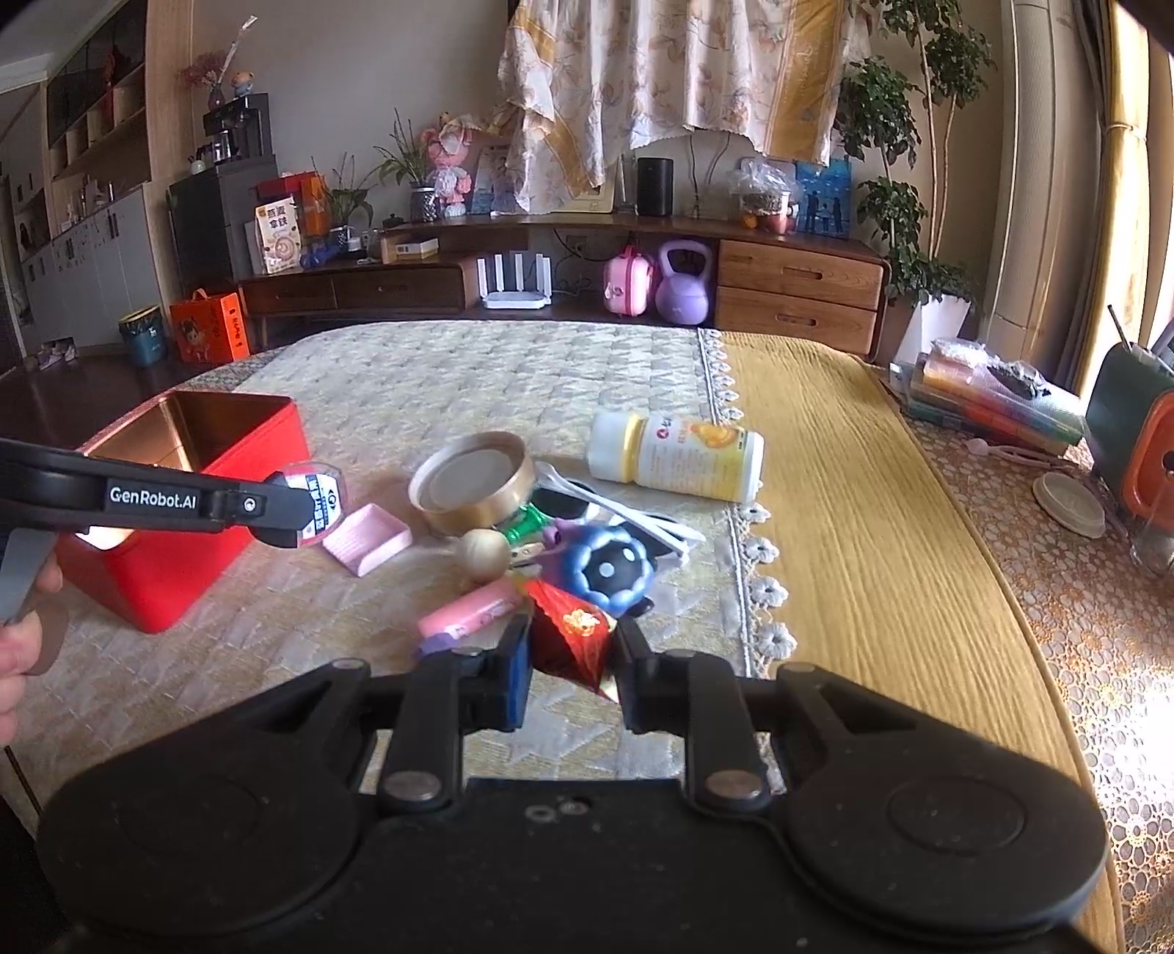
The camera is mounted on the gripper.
Which way does the red box seen at (183, 569) need to move relative to the camera to reach the red foil packet, farther or closer?
=> closer
quick one: in the image, would the yellow bottle go down or up to get to the pink tube?
=> down
Which way across the photo must the beige ball be dragged so that it reaches the red box seen at (183, 569)? Answer right or left.
=> left
Given the location of the pink tray seen at (371, 540), what camera-frame translation (left/right, up/down, forward/back) would bring the red foil packet seen at (573, 635) to it?
=> left: 12.3 centimeters, up: 0.7 centimeters and forward: 19.4 centimeters
Horizontally in the photo, is the path from the red box seen at (183, 569) to the yellow bottle to the right or to the left?
=> right
With the red box seen at (183, 569) as the goal, is the required motion of the blue-purple toy to the left or to the right in the image?
=> left
Is the 1 centimeter opening of the gripper too small for the beige ball?
=> yes
